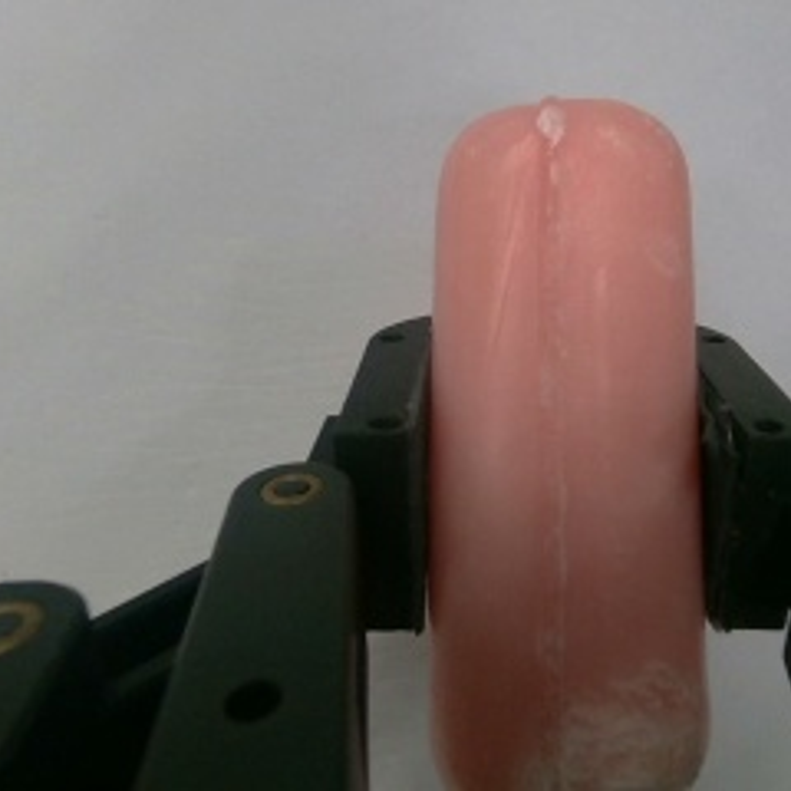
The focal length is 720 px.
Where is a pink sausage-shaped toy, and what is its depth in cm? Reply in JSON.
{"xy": [565, 604], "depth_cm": 6.5}
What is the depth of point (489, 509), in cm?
7.1
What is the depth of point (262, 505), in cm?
7.2
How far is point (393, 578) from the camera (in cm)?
8.0
